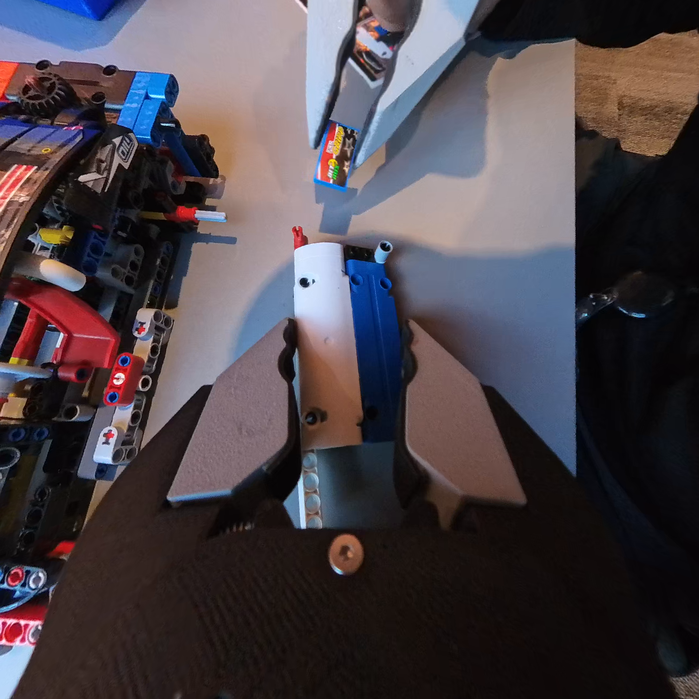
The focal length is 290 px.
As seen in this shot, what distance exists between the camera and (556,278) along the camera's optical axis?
16.0 cm

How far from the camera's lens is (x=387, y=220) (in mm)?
170

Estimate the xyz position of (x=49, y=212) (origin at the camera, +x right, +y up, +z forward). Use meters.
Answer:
(-0.105, 0.048, 0.103)

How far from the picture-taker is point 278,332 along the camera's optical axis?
0.118m

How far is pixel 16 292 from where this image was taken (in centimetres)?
10.1

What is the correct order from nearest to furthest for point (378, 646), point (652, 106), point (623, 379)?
point (378, 646) < point (623, 379) < point (652, 106)

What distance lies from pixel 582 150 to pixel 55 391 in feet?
1.427

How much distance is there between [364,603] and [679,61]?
1.963 m

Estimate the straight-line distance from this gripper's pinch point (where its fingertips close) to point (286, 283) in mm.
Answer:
41

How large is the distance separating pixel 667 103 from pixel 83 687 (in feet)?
5.902

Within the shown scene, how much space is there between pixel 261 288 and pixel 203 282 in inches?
1.28

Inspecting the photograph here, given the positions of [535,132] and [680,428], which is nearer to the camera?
[680,428]

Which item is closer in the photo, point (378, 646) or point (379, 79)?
point (378, 646)

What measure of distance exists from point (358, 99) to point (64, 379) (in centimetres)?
22.6

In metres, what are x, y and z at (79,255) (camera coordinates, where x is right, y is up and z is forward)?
(-0.103, 0.036, 0.111)

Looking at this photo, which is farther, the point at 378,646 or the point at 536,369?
the point at 536,369

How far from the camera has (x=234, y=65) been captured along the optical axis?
19.9 cm

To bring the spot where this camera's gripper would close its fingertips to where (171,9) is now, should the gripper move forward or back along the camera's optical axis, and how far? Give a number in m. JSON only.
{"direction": "forward", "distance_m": 0.060}

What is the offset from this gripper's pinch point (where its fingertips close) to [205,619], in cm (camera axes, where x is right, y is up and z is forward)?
(-2.1, -5.4, -11.0)

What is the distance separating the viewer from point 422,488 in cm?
6.9

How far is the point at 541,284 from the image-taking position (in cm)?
15.9

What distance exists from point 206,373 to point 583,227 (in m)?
0.316

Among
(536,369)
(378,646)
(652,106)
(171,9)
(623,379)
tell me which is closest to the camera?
(378,646)

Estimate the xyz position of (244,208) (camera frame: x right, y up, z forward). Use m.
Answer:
(-0.062, 0.083, 0.173)

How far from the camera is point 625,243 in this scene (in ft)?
0.638

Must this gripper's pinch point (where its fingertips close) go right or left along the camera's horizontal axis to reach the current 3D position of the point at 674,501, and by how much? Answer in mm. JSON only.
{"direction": "right", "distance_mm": 183}

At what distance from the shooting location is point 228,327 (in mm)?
155
